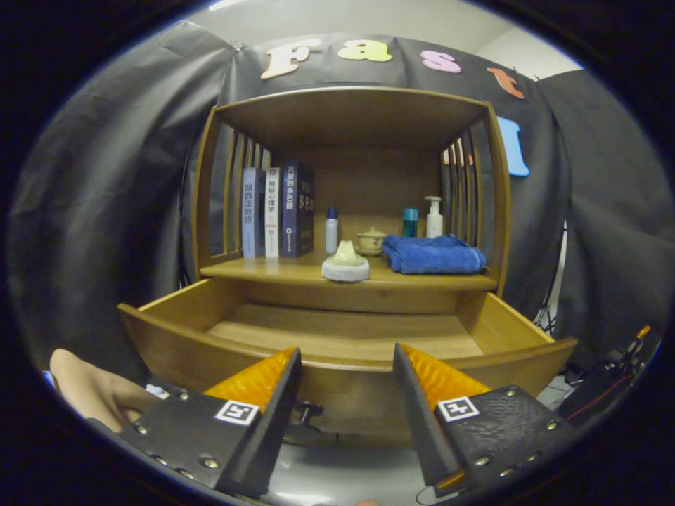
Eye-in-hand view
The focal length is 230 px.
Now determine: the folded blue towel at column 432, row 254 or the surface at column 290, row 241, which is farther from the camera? the surface at column 290, row 241
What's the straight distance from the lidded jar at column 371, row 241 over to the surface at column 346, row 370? about 45.1 cm
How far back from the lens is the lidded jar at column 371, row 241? about 57.0 cm
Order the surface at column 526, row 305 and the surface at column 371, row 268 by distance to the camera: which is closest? the surface at column 371, row 268
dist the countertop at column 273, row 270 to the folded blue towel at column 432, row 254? about 27.7 cm
